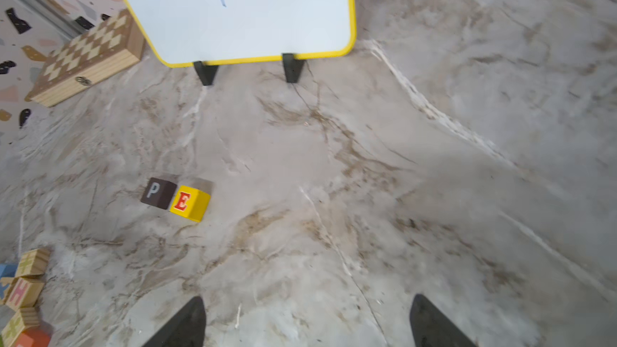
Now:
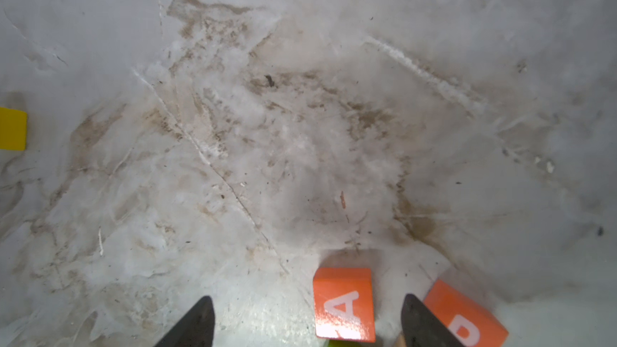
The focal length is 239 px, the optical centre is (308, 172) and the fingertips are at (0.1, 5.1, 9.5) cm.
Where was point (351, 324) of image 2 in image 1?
out of view
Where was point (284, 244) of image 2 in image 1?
out of view
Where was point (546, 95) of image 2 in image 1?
out of view
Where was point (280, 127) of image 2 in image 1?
[418, 262]
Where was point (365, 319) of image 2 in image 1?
out of view
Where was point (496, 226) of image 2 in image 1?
out of view
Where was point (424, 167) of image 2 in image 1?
[562, 337]
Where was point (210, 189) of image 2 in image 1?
[348, 297]
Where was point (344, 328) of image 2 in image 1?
out of view
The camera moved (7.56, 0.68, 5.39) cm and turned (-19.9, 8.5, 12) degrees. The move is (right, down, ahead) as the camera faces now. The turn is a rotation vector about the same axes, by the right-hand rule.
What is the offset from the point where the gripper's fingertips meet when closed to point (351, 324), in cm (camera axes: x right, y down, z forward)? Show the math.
Same point in image 1: out of view, so can't triangulate
Depth by eye ≈ 11.9 cm
Right of the camera ≈ 2.1 cm
Down from the camera ≈ 7.1 cm
Offset = (right, down, depth) - fingertips = (2.1, 7.1, 11.9) - (0.1, 5.1, 9.5) = (2.0, 2.0, 2.4) cm
If I closed now, would that point be between the fingertips? no
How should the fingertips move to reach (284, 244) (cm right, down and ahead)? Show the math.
Same point in image 1: out of view, so can't triangulate
Depth by eye ≈ 14.2 cm
Right of the camera ≈ -1.4 cm
Down from the camera ≈ 4.0 cm
Offset = (right, down, depth) - fingertips = (-1.4, 4.0, 14.2) - (0.1, 5.1, 9.5) = (-1.5, -1.1, 4.7) cm
If I closed now, would that point be between the fingertips? no
